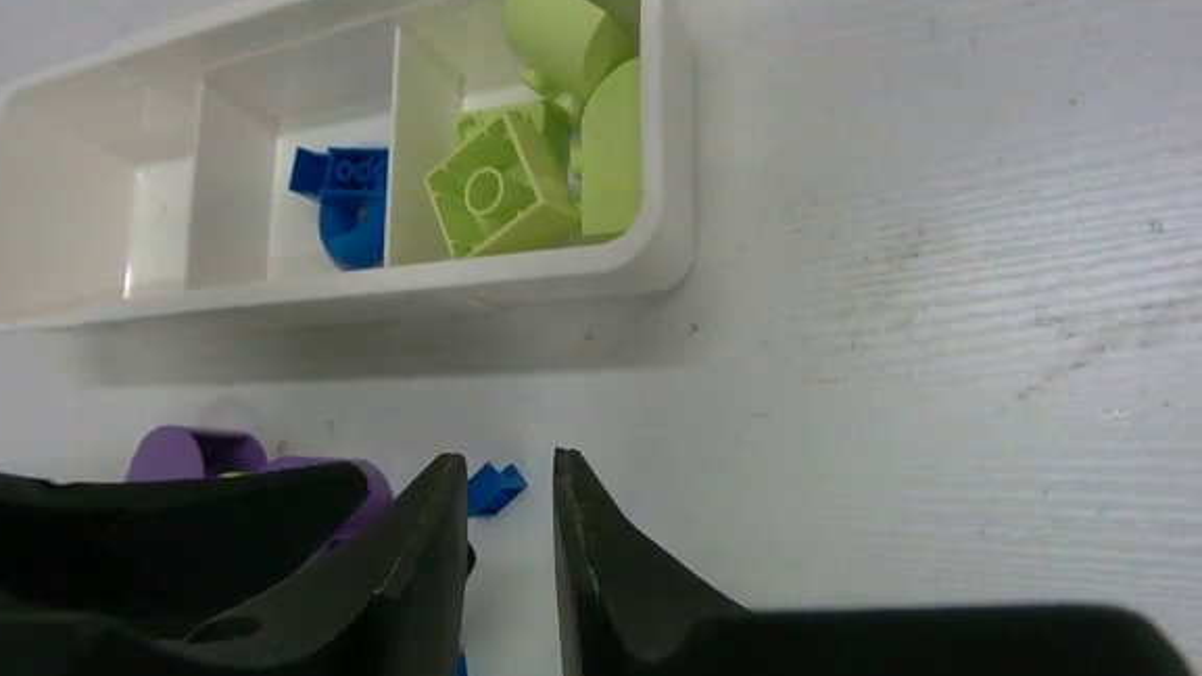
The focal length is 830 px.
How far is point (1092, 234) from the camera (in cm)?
19.7
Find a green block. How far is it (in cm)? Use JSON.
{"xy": [499, 195], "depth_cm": 21.5}
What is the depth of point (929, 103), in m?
0.217
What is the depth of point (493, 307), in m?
0.263
